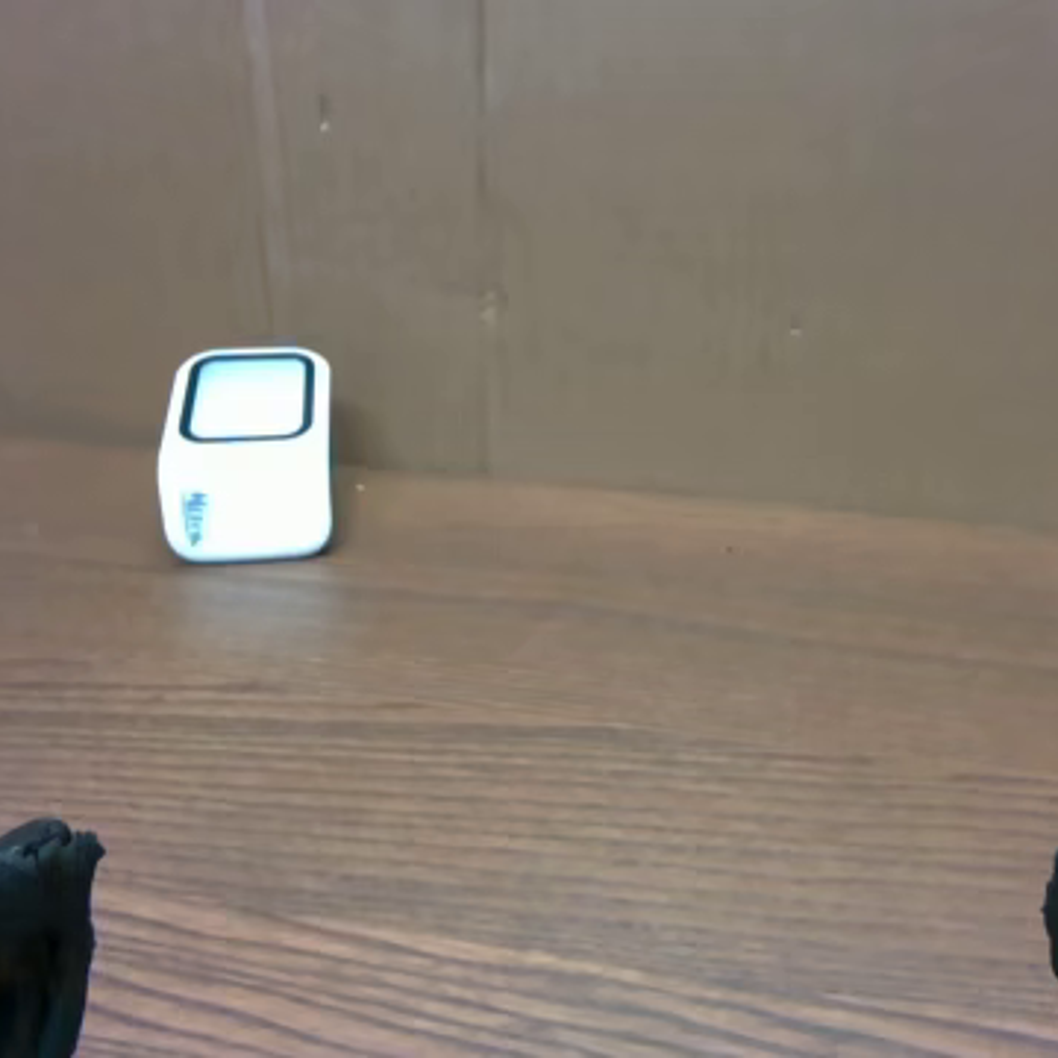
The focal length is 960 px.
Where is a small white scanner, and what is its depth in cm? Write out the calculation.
Position in the image: (245, 504)
Endpoints: (160, 454), (327, 454)
Size in the image = 327 - 160 = 167 px
Actual size ≈ 8.8 cm
Depth = focal length · actual size / size in the image = 960 · 8.8 / 167 = 50.6 cm
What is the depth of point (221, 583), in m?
0.51
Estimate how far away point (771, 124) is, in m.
0.54
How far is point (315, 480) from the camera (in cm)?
52.0
